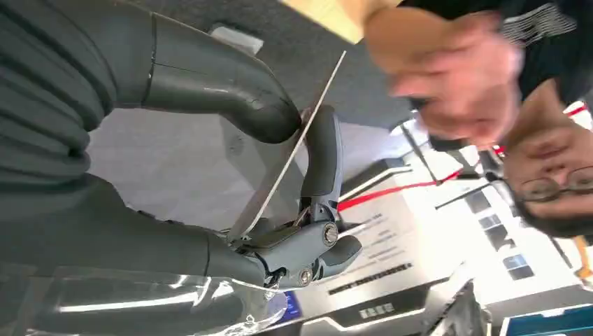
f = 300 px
How far does the surface at column 120, row 167 lie from the point of view of this shot? 2.2 meters
Can you estimate how far the surface at column 384, row 271 is from the surface at column 305, row 75? 4.7 meters
From this vantage point, how far off is the surface at column 384, row 271? 5.7 meters
Distance of the surface at column 352, row 295 from the lens? 6.0 meters
Find the depth of the surface at column 197, row 19. 1.3 meters
